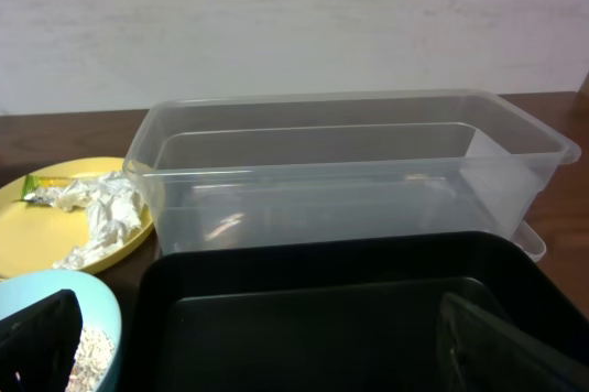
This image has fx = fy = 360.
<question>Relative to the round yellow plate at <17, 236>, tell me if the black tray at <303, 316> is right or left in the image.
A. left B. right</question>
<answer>B</answer>
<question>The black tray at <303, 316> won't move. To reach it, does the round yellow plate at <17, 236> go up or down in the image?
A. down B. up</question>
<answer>A</answer>
